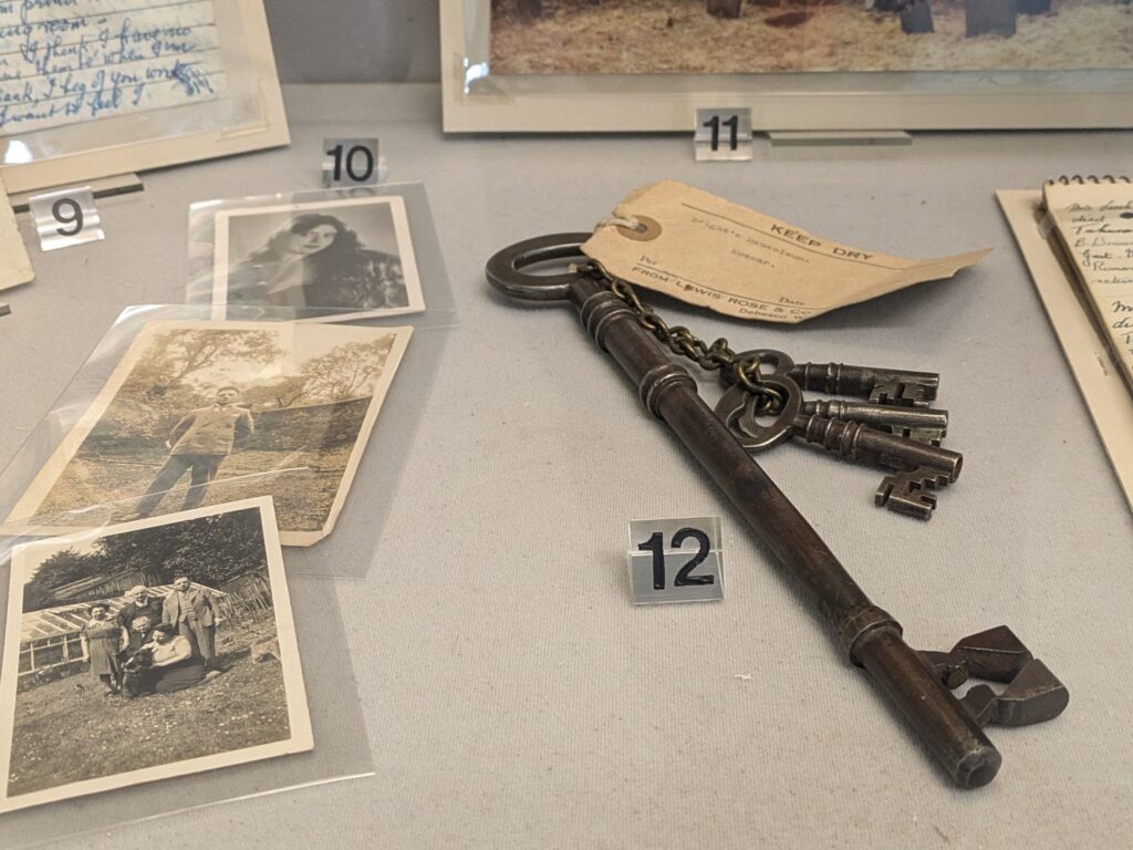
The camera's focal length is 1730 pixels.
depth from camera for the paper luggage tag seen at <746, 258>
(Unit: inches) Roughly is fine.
Depth: 16 in.
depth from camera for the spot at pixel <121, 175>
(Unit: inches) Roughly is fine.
Depth: 18 in.
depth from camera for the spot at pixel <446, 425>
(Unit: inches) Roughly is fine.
Depth: 15 in.
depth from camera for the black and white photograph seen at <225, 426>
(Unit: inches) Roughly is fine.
Depth: 14 in.
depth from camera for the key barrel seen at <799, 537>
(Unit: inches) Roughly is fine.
Depth: 13 in.
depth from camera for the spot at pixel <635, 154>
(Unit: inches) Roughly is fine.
Depth: 18 in.
